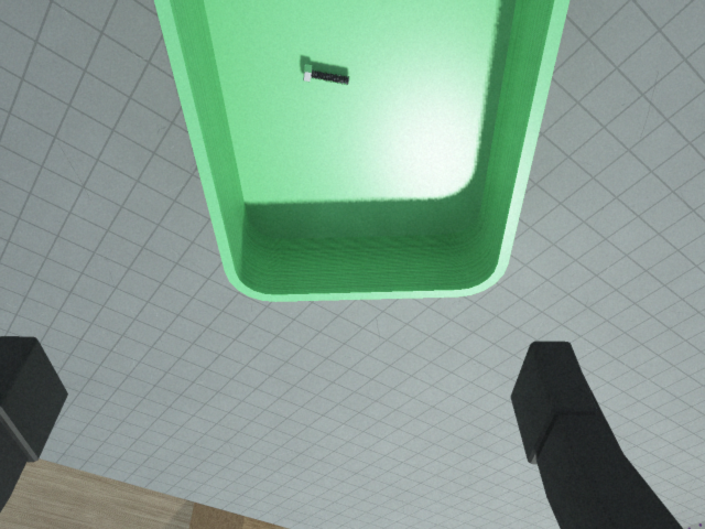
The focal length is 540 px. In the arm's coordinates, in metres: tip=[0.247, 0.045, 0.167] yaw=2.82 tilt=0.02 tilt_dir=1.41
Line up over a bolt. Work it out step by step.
Bolt: at (325, 76)
Spot straight below the gripper: (317, 64)
Gap right in the image ≈ 0.004 m
Gap up in the image ≈ -0.003 m
Image right, in the arm's axes = (cos(yaw), sin(yaw)) = (cos(2.82), sin(2.82)) = (-0.949, 0.316)
Image up, in the arm's axes = (-sin(yaw), cos(yaw)) = (-0.316, -0.949)
Move = gap right × image right + gap up × image up = 0.004 × (-0.949, 0.316) + (-0.003) × (-0.316, -0.949) = (-0.003, 0.004) m
Goal = tip + move = (0.247, 0.045) + (-0.003, 0.004) = (0.244, 0.049) m
Length of the move = √((-0.003)² + 0.004²) = 0.005 m
Already lined up (within 0.02 m)? 0.005 < 0.02, so yes
